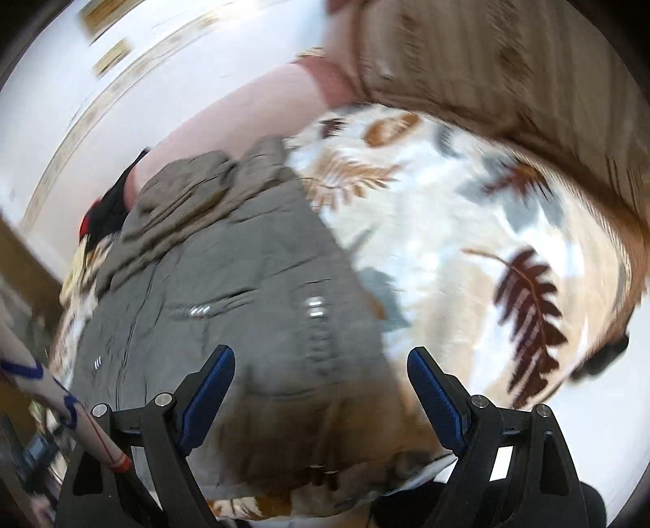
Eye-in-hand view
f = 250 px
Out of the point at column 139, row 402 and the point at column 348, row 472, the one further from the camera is the point at column 139, row 402.
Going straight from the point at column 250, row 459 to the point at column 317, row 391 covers 62 mm.
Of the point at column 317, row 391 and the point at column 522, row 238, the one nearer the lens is the point at column 317, row 391.
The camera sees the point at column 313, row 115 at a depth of 583 mm.
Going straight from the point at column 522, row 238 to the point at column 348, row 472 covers 218 mm.
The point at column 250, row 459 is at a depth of 117 mm.
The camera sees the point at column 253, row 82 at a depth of 566 mm.
